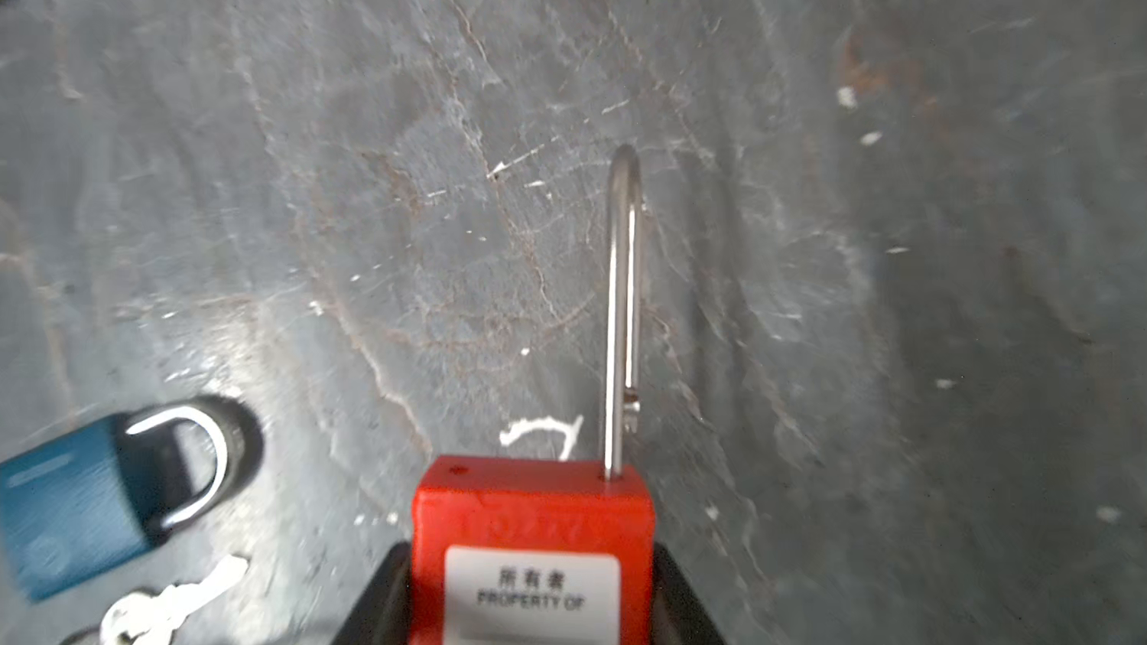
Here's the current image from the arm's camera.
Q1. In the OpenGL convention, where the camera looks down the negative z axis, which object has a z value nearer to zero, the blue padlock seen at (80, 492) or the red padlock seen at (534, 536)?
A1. The red padlock.

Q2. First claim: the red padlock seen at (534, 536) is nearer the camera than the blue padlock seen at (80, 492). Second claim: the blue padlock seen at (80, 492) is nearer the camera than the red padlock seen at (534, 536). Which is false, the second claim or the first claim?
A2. The second claim.

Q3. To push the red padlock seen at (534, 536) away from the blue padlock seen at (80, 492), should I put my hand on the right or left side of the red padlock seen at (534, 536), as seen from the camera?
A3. Left.

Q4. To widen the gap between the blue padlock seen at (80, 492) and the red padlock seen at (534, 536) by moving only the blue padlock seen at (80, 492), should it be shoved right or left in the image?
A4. Left.

